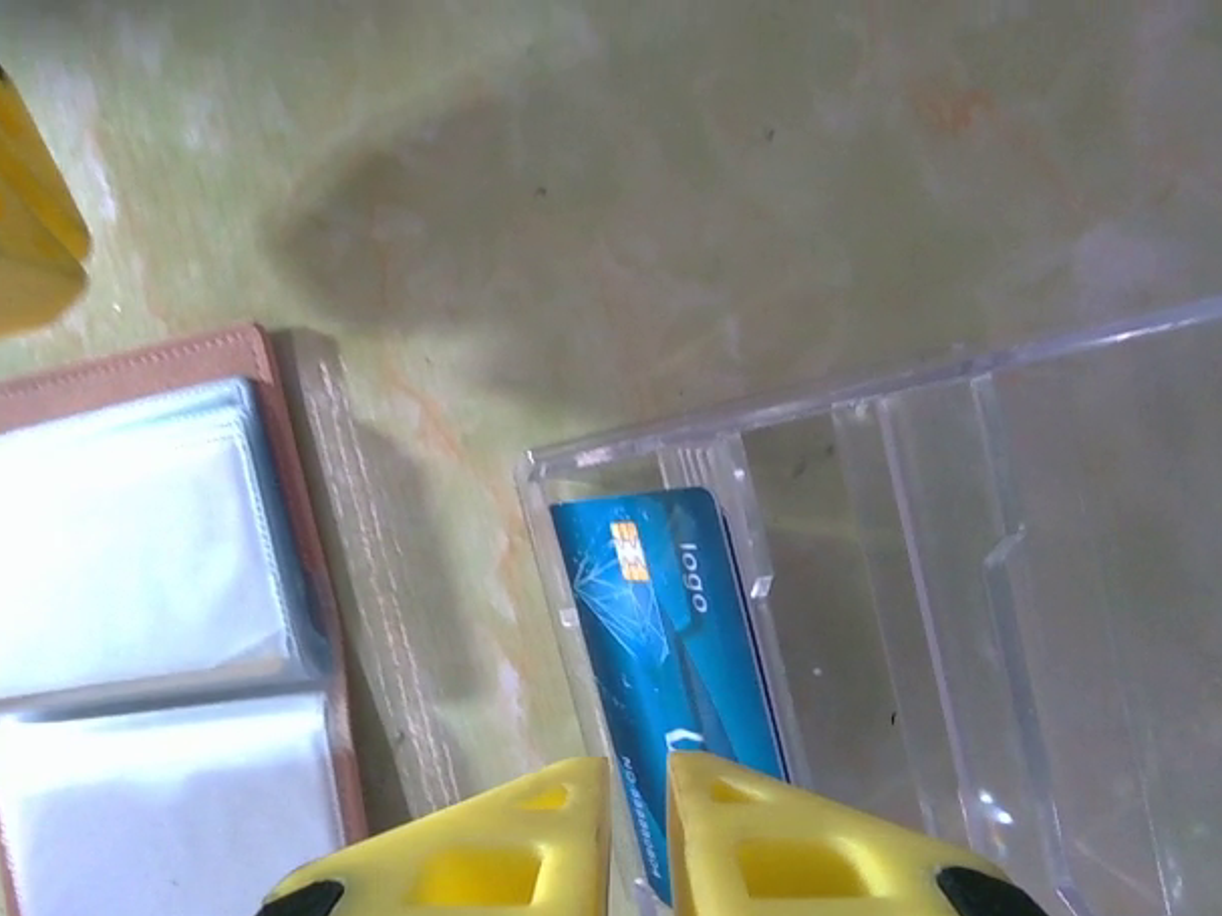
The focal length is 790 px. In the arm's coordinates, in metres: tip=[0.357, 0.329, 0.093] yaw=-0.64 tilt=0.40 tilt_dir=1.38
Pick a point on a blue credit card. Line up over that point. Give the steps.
Blue credit card: pixel (669, 665)
Going straight down, the gripper lands at: (681, 678)
Error right in the picture ≈ -0.003 m
Error up in the picture ≈ 0.001 m
Picture right, in the arm's axes = (cos(yaw), sin(yaw)) = (cos(-0.64), sin(-0.64)) = (0.802, -0.597)
Picture up, in the arm's axes = (-sin(yaw), cos(yaw)) = (0.597, 0.802)
Move = error right · picture right + error up · picture up = -0.003 · (0.802, -0.597) + 0.001 · (0.597, 0.802) = (-0.002, 0.003) m
Goal = tip + move = (0.357, 0.329) + (-0.002, 0.003) = (0.355, 0.332) m
Distance to move = √((-0.002)² + 0.003²) = 0.004 m
Lined up before the move (within 0.02 m)? 0.004 < 0.02, so yes
